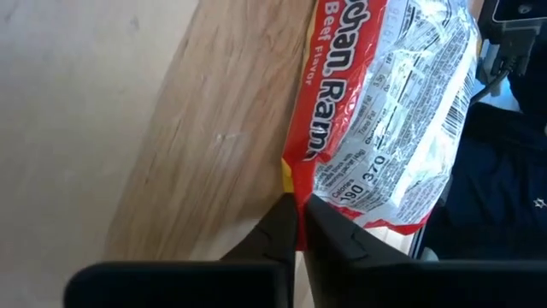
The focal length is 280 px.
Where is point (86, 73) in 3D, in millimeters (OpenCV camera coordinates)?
(-46, -20, 67)

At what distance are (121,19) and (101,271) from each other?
63 mm

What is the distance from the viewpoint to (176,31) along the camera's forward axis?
8.0 cm

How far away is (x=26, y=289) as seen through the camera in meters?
0.065

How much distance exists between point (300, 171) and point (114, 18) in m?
0.069

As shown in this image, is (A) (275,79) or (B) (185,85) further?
(A) (275,79)

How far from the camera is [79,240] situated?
71 mm

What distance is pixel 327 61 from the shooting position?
0.325 feet

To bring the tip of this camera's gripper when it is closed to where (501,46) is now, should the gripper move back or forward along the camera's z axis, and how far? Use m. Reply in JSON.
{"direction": "forward", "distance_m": 0.133}

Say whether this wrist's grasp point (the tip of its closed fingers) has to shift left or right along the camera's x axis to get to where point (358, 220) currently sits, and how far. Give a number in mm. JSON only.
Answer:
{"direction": "right", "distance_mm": 25}

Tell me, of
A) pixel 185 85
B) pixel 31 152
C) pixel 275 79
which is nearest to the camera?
pixel 31 152

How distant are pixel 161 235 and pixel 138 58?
5.3cm

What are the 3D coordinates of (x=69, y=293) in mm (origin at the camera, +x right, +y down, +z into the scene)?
(-27, 18, 36)

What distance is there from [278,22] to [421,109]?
6.7 centimetres

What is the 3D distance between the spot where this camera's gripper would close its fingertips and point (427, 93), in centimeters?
6.8

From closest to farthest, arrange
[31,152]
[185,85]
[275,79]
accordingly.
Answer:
[31,152], [185,85], [275,79]

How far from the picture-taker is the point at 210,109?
9.1 cm

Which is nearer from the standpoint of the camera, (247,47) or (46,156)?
(46,156)

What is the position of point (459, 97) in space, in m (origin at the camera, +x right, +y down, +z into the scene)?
(0.080, -0.026, 0.119)

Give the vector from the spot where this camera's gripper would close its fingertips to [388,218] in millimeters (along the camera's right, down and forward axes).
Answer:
(39, 8, 11)

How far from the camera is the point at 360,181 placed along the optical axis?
107 millimetres

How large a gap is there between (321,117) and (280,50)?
0.107ft

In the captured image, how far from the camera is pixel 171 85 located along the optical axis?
3.20 inches

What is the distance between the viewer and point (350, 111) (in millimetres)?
96

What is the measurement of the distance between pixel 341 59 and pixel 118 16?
0.069 metres

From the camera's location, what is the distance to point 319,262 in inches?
3.07

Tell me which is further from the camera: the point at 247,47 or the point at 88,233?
the point at 247,47
